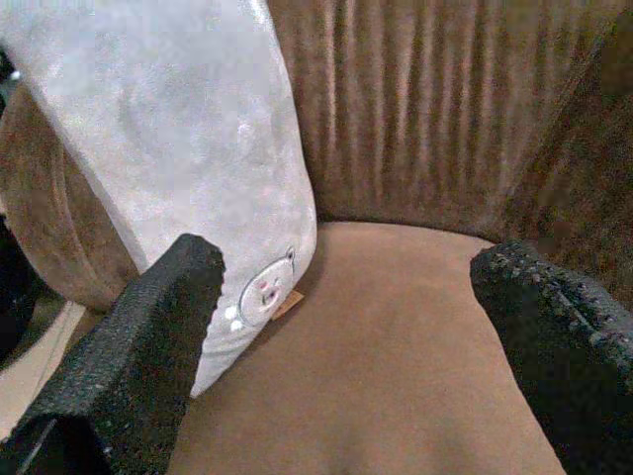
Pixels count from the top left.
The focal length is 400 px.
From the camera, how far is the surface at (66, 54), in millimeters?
248 mm
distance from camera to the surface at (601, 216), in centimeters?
49.6 cm
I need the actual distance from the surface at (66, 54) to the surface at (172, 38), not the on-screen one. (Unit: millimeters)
68 mm
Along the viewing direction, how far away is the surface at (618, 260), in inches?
19.3 in
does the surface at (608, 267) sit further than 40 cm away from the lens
yep
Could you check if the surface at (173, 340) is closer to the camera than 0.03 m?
nope
